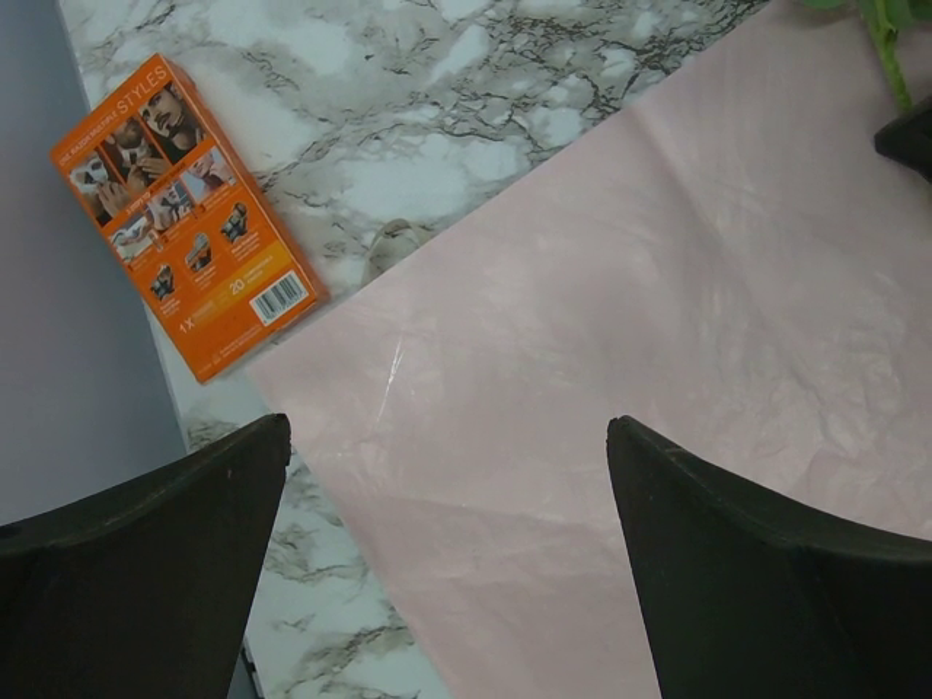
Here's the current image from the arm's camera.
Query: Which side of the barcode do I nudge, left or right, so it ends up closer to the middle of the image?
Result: Left
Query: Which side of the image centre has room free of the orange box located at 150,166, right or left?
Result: Right
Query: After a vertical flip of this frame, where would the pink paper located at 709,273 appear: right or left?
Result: Right
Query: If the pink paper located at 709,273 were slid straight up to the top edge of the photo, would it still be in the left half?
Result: No
